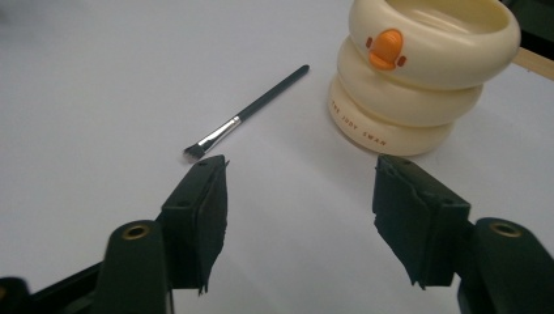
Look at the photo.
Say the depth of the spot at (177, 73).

about 0.265 metres

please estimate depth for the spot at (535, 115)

about 0.274 metres

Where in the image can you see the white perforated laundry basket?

not in frame

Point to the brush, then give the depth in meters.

(244, 115), 0.236 metres

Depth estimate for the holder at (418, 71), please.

about 0.159 metres

